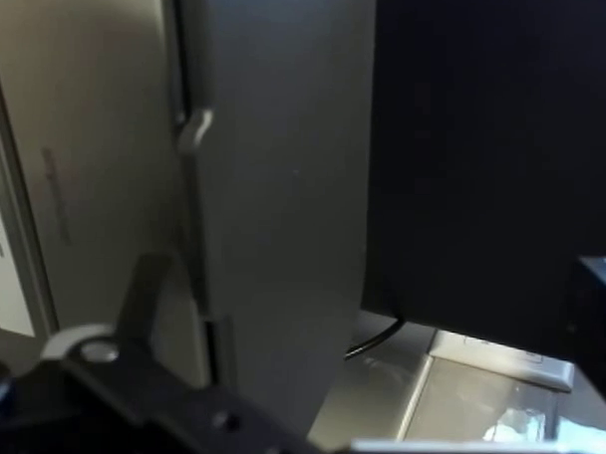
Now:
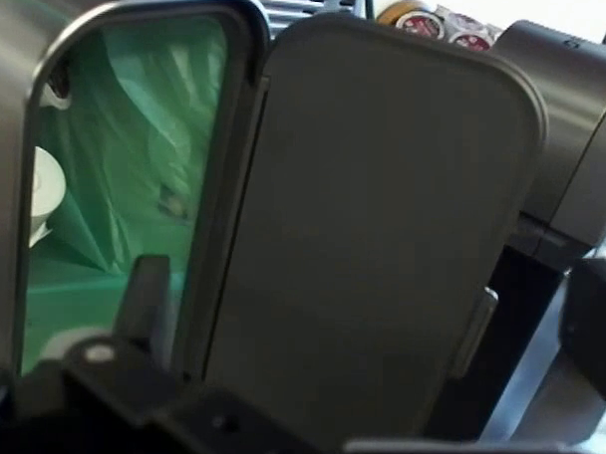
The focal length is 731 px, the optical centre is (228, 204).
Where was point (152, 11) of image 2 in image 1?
out of view
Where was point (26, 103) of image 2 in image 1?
out of view
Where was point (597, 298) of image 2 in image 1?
on the gripper
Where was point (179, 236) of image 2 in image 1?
hidden
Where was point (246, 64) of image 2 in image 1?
out of view
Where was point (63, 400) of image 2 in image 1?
on the gripper
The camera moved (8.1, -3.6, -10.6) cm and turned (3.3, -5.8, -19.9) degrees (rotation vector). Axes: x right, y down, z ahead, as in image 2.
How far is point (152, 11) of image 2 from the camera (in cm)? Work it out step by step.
Match in image 1: out of view, so can't triangulate
Estimated depth ≈ 23.3 cm
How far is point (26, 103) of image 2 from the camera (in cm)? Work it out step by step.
Match in image 1: out of view, so can't triangulate
Estimated depth ≈ 21.3 cm
